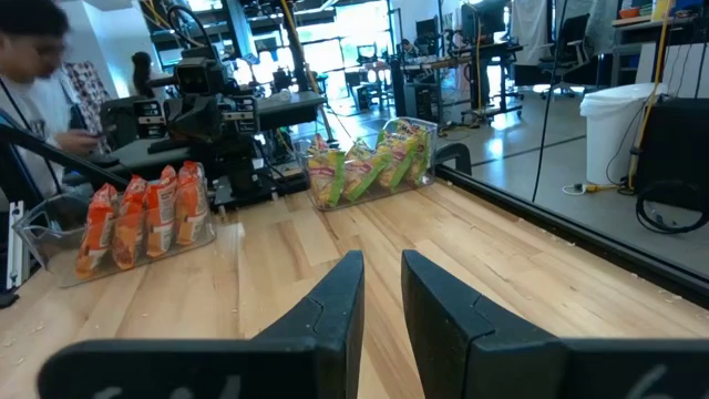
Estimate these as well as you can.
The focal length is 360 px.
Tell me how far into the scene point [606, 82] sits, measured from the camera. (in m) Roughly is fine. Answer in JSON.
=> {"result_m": 4.34}
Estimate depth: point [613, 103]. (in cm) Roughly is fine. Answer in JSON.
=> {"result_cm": 234}
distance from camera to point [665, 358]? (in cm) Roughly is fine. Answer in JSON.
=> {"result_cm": 3}
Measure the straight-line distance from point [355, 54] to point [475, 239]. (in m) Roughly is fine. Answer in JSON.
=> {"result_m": 4.79}
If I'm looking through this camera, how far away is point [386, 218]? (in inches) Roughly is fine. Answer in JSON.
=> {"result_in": 23}
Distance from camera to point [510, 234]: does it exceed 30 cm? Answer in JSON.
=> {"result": true}
